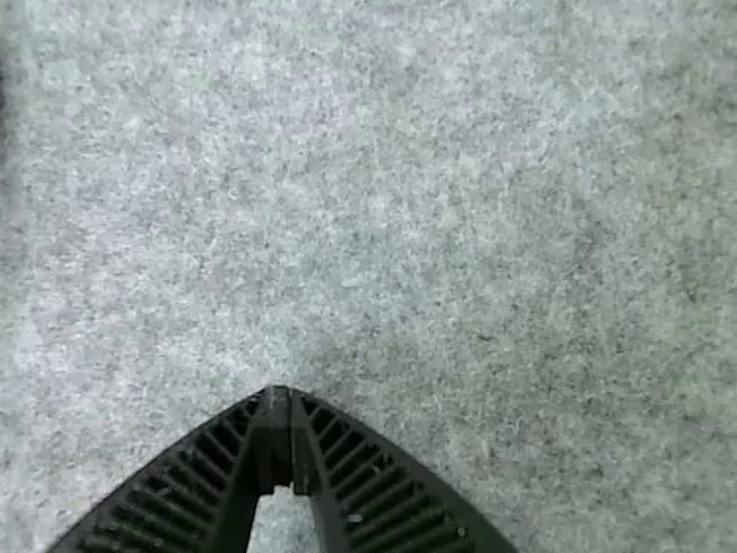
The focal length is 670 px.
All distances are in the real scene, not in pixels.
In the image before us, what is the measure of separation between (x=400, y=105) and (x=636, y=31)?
46mm

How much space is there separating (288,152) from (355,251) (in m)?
0.03

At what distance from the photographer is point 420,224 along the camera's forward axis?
0.441 feet

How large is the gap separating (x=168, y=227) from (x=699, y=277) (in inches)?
4.06

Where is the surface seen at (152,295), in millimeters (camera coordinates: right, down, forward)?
(-45, 4, 136)

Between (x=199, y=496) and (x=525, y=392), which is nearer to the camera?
(x=199, y=496)

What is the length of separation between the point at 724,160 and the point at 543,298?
0.136 feet

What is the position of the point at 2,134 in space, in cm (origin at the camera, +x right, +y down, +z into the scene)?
(-7.9, -3.1, 14.2)

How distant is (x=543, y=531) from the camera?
12.7 centimetres

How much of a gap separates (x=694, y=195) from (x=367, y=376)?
70mm

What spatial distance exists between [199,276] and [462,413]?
59 millimetres

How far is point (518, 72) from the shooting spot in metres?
0.14

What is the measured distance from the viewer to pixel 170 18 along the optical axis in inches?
5.56

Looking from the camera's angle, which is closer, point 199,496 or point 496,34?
point 199,496

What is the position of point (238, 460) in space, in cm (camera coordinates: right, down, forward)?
(-2.0, 2.9, 10.2)

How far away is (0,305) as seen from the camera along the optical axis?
5.45 inches

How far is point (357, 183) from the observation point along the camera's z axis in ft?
0.45

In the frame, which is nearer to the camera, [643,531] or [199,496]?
[199,496]

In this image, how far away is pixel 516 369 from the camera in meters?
0.13

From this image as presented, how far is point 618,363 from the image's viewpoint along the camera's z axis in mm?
129

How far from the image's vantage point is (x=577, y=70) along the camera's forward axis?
13.5 cm
